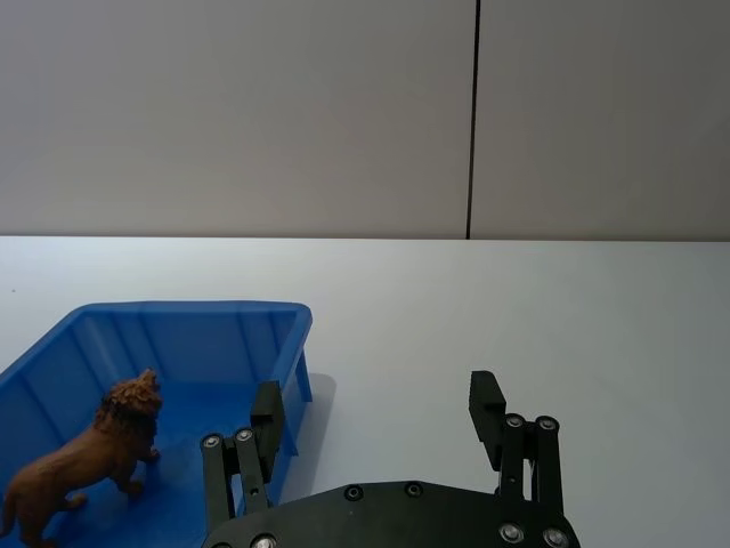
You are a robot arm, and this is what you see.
<question>distance from camera to the point at (258, 190)? (in millimeters)</question>
<answer>547 mm.</answer>
<question>Work out how far the point at (254, 242) is from the camera's viewpoint. (in millimeters)</question>
<answer>556 mm.</answer>
<question>Where along the depth axis is the point at (326, 521), counting from the camera? (in millimeters)</question>
<answer>108 mm.</answer>
